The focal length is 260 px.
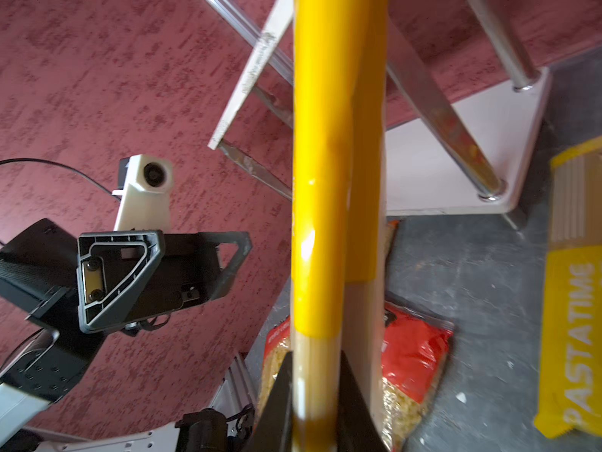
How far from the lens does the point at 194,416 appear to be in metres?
0.422

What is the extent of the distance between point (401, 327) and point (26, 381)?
399 mm

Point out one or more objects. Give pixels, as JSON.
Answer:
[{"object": "yellow film-wrapped spaghetti pack", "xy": [321, 196]}]

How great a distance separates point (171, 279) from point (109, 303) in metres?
0.063

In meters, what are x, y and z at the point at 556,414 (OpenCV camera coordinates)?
(0.202, 0.139, 0.197)

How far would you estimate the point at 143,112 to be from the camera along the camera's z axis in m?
0.619

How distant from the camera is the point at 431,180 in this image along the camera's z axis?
14.51 inches

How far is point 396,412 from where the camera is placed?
0.286 meters

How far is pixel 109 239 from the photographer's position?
19.0 cm

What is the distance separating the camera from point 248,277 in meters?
0.749

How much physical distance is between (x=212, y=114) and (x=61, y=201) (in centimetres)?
37.8

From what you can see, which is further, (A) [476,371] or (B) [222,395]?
(B) [222,395]

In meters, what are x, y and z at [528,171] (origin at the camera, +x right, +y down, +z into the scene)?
(0.300, -0.067, 0.324)

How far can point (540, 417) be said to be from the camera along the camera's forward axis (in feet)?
0.681

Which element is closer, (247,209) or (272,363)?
(272,363)

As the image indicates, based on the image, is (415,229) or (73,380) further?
(415,229)

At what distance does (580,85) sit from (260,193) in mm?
651

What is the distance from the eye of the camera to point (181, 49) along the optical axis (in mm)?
642
